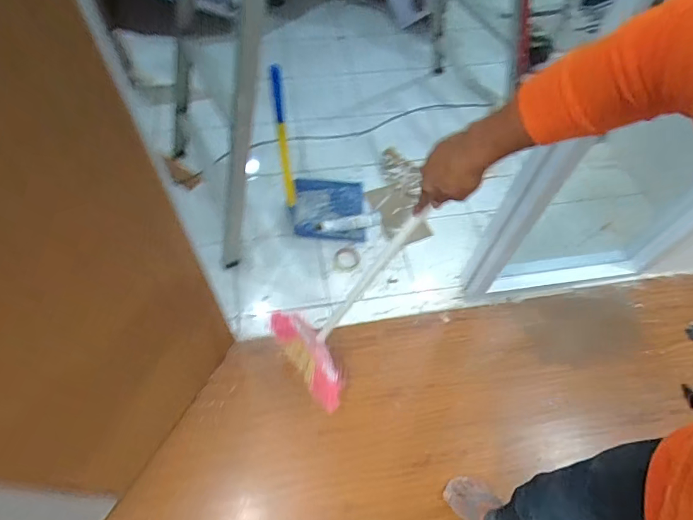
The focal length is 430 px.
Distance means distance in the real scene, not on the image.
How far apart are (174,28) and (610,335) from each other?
203.3 centimetres

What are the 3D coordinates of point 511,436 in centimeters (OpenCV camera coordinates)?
(47.9, 51.1, 123.6)

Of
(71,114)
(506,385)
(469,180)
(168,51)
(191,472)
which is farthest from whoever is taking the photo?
(168,51)

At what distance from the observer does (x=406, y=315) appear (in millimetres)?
1426

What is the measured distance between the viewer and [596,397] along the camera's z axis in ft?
4.325

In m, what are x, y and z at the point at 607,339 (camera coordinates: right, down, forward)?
(0.869, 0.266, 1.419)

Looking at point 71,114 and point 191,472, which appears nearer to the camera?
point 71,114

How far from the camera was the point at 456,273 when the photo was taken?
1.529 meters

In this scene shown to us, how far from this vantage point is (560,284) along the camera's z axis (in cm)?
145.6

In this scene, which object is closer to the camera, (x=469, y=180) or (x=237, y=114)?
(x=469, y=180)

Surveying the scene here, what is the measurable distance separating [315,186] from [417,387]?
0.832 meters

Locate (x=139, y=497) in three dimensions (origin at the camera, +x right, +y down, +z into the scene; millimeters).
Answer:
(-533, 610, 1095)

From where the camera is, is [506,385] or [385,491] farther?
[506,385]

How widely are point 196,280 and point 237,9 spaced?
1108 millimetres

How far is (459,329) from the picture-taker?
4.559 feet

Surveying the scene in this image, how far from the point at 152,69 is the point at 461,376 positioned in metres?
1.674

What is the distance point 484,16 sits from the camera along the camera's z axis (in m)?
1.934

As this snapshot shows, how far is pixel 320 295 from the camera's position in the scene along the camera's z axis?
1.463 metres

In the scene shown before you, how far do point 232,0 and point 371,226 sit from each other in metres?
0.961

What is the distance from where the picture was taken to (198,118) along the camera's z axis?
1711 mm

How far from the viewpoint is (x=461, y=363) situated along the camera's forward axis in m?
1.349

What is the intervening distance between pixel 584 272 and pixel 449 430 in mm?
724

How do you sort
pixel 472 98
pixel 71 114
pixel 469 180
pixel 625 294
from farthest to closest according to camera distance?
pixel 472 98, pixel 625 294, pixel 71 114, pixel 469 180
